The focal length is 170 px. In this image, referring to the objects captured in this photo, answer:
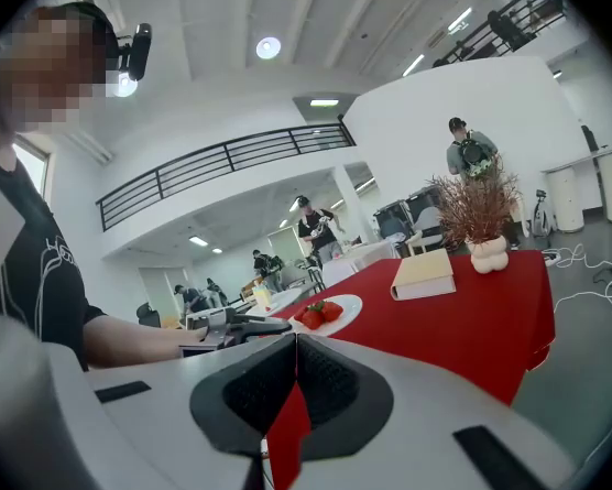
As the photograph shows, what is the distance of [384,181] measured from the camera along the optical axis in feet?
11.421

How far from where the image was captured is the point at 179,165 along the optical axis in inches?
105.00

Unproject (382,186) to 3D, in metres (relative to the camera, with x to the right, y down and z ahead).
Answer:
(1.780, -1.369, 3.611)

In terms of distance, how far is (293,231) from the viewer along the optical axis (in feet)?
21.680

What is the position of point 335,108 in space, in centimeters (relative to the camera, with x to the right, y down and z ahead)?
(106.5, -484.9, 498.0)

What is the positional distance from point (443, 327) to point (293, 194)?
4710 mm

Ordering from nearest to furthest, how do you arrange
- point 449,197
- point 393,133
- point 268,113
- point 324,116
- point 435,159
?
point 449,197 → point 435,159 → point 393,133 → point 268,113 → point 324,116

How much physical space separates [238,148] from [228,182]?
946mm

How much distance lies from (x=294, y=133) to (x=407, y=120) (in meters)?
2.406

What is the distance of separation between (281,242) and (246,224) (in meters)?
1.728

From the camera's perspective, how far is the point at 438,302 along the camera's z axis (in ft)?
1.010

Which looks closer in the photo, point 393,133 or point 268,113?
point 393,133

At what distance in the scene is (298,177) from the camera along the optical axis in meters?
3.288

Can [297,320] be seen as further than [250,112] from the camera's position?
No

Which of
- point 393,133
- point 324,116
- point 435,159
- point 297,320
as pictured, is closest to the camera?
point 297,320

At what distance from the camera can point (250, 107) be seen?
325.8 centimetres

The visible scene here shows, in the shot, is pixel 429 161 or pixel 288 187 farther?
pixel 288 187

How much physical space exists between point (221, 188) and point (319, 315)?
121.69 inches

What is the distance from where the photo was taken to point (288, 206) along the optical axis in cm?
539.8

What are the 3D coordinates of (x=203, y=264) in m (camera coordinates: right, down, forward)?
(-3.731, 0.688, 5.376)

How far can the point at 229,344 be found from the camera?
0.644 feet

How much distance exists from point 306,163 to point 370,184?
354.9 centimetres

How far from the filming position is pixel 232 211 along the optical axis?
3.944m
